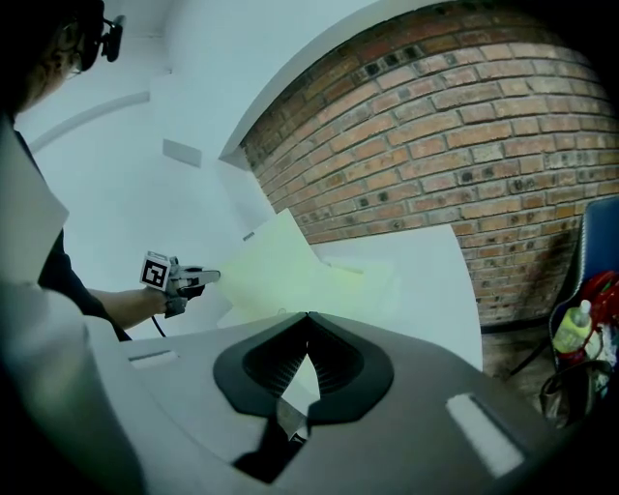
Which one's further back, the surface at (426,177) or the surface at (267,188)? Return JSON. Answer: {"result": "surface at (267,188)"}
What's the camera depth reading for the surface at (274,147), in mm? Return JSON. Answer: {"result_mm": 605}
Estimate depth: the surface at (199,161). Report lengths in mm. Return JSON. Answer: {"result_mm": 638}
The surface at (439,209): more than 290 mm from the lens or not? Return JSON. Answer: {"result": true}
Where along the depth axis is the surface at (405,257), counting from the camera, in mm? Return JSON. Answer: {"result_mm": 387}
